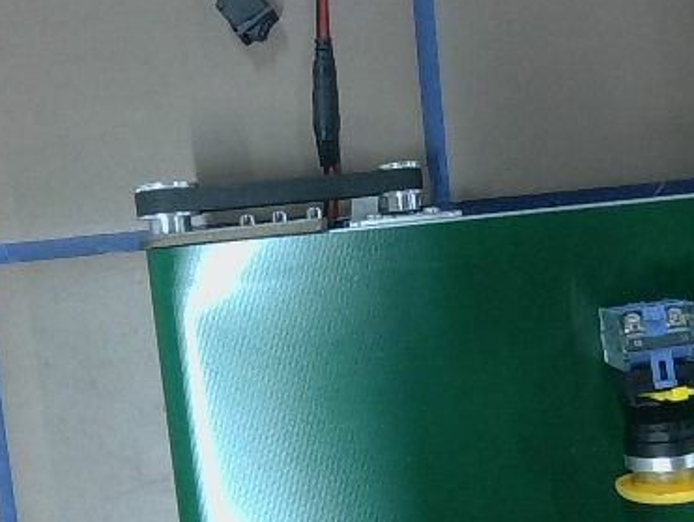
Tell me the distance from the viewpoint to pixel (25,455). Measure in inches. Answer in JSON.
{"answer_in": 17.7}

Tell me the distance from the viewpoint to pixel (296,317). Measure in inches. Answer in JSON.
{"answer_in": 14.3}

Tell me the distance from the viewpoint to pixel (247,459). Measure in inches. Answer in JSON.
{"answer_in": 14.4}

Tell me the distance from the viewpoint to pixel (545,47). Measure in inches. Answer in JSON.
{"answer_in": 16.6}

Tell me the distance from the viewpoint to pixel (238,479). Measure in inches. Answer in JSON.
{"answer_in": 14.4}

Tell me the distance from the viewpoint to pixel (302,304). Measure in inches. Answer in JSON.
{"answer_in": 14.3}

